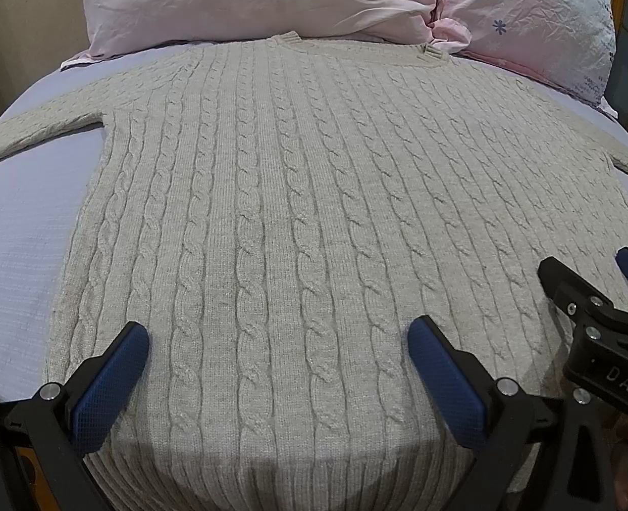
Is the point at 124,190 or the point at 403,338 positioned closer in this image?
the point at 403,338

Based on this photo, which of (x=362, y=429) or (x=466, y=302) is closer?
(x=362, y=429)

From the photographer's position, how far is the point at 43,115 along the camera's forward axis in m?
0.203

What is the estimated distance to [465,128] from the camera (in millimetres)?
217

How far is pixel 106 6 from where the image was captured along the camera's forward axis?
0.248 m

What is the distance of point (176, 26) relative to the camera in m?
0.291

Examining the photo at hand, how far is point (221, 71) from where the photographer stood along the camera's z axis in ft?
0.820

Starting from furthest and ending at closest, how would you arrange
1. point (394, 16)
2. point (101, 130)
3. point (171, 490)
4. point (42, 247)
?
point (394, 16) → point (101, 130) → point (42, 247) → point (171, 490)

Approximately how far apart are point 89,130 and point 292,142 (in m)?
0.169

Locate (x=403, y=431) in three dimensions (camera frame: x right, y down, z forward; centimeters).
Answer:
(3.2, 6.0, 9.2)

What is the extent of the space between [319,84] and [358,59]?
0.092m

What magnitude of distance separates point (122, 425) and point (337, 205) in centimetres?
13.3

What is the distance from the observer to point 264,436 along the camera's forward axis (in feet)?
0.289

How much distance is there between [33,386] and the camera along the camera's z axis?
0.260 feet

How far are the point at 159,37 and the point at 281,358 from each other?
1.384 feet

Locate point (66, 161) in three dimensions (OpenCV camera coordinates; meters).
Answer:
(-0.174, -0.066, 0.163)

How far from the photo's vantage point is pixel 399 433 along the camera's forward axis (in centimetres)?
9.2
